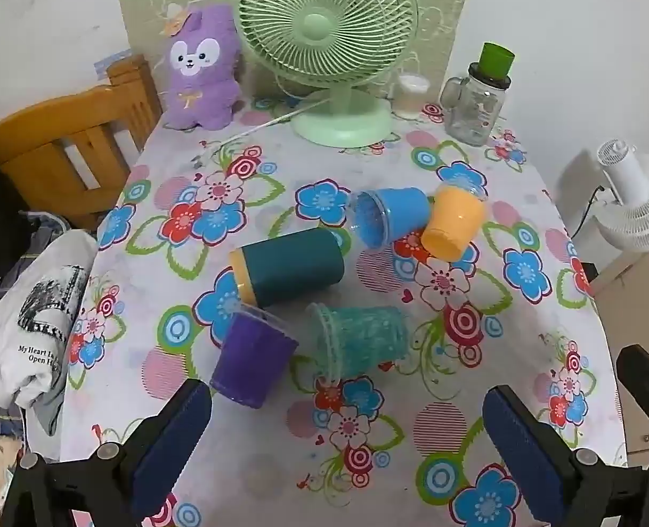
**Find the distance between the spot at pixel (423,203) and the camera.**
14.6 inches

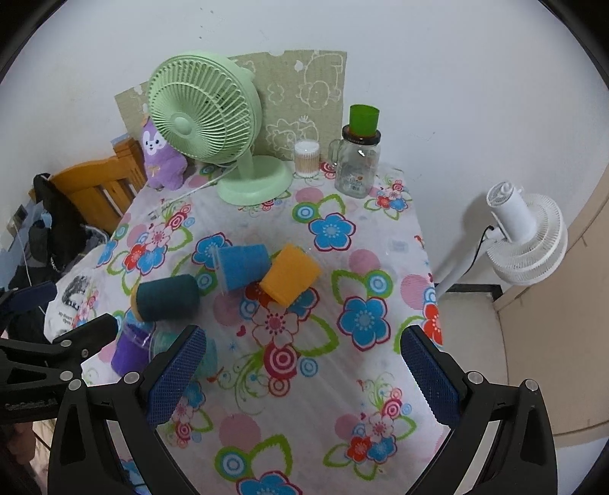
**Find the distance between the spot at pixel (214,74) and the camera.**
8.5 inches

